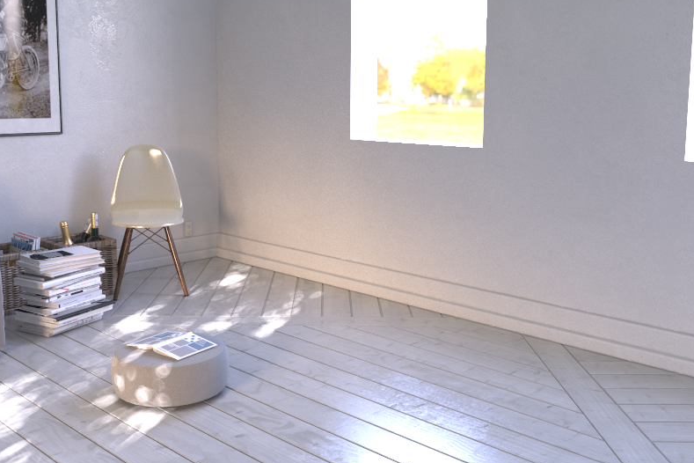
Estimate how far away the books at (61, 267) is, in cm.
325.9
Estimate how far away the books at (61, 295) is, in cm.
324.1
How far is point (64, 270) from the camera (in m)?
3.235
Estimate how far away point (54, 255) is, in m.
3.231
